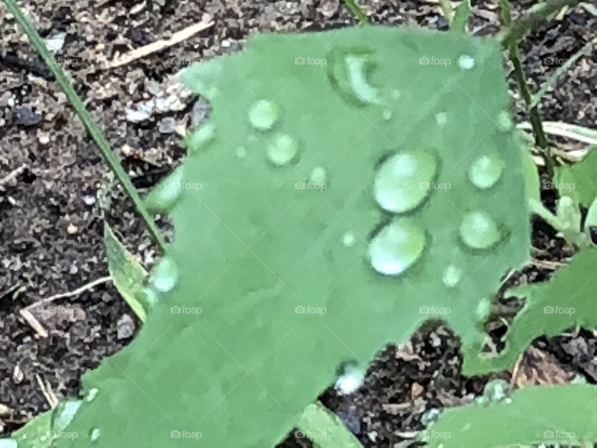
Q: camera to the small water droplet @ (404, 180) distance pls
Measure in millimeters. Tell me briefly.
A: Depth: 101 millimeters.
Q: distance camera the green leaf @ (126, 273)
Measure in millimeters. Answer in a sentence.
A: The green leaf @ (126, 273) sits about 156 millimeters away.
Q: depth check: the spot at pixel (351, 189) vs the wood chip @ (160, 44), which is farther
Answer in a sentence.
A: My answer is the wood chip @ (160, 44).
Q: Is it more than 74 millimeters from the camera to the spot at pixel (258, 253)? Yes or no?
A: yes
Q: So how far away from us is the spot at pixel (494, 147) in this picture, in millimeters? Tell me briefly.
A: Looks like 103 millimeters.
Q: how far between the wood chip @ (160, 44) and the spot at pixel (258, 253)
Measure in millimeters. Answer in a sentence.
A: They're about 89 millimeters apart.
